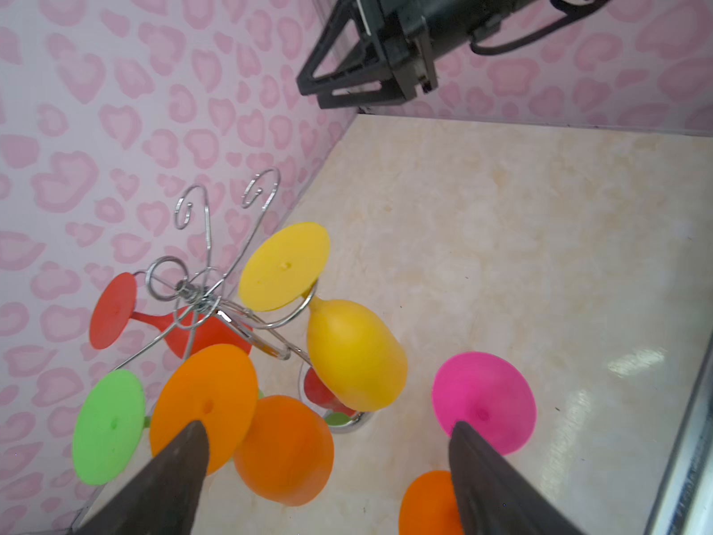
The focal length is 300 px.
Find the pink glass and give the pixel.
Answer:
[484,398]

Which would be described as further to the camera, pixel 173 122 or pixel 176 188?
pixel 176 188

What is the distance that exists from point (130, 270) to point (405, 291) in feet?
1.719

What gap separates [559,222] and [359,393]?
0.425m

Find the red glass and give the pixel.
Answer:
(111, 310)

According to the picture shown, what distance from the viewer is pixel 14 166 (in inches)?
14.99

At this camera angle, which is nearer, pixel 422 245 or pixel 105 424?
pixel 105 424

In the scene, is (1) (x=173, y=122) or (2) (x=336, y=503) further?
(1) (x=173, y=122)

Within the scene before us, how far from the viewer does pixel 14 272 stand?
0.410 metres

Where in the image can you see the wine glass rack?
[190, 294]

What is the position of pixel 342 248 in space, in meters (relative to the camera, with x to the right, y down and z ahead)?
(-0.035, -0.039, 0.639)

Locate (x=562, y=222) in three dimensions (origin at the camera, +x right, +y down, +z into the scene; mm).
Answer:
(315, -65, 501)

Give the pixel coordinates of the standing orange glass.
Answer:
[427, 503]

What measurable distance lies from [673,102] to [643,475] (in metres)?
0.518

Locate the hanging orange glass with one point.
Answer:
(283, 449)

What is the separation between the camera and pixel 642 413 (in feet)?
1.224

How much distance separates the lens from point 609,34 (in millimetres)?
500

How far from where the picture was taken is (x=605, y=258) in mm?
457

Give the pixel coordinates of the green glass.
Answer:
(107, 425)

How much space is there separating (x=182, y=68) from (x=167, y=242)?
0.303 meters

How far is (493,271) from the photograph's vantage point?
1.654 ft

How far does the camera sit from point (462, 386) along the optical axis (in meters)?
0.318

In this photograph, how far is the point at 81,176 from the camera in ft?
1.448
